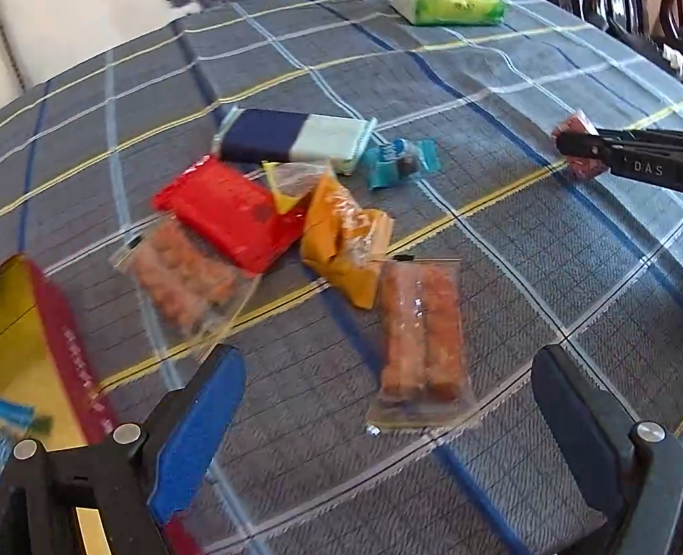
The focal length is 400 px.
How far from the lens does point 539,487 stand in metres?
0.17

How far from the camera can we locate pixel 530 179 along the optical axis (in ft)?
0.92

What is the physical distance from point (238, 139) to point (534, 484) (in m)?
0.30

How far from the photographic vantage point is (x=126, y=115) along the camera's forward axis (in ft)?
1.14

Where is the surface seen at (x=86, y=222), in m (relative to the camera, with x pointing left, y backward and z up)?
(0.204, -0.272, 0.038)

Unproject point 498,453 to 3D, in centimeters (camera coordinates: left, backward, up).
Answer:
(-7.7, -18.0, -9.2)

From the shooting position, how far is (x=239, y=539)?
164mm

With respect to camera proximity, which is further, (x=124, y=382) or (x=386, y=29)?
(x=386, y=29)

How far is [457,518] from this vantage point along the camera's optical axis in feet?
0.54

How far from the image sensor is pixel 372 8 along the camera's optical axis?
1.524 ft

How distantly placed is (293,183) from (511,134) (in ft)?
0.65

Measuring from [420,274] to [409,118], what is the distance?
170 mm

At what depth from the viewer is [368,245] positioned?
0.23m

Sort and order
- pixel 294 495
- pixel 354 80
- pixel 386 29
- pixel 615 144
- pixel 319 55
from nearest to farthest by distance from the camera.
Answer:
1. pixel 294 495
2. pixel 615 144
3. pixel 354 80
4. pixel 319 55
5. pixel 386 29

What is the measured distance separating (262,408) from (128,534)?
6.02 inches

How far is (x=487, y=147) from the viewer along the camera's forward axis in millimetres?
302

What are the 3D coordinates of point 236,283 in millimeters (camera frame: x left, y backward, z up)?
(58, -219, -4)

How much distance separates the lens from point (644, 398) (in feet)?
0.61

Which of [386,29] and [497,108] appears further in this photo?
[386,29]

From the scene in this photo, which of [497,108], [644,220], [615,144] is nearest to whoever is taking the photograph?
[615,144]

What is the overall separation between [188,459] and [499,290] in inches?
7.99

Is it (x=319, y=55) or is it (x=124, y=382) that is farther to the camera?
(x=319, y=55)

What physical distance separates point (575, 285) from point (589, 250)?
35mm
